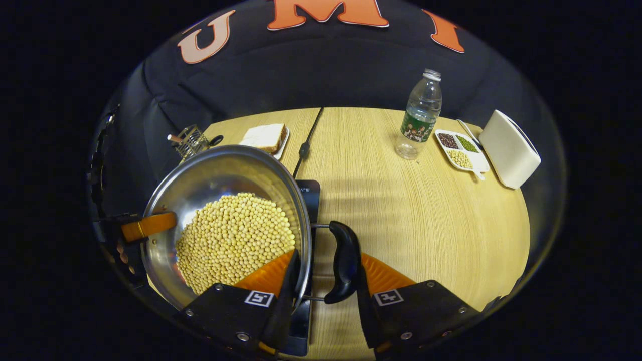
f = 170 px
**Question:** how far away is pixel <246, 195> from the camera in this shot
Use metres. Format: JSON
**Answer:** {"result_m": 0.213}

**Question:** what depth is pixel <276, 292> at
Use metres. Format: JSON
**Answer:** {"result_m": 0.077}

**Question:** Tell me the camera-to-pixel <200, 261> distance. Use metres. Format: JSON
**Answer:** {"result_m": 0.161}

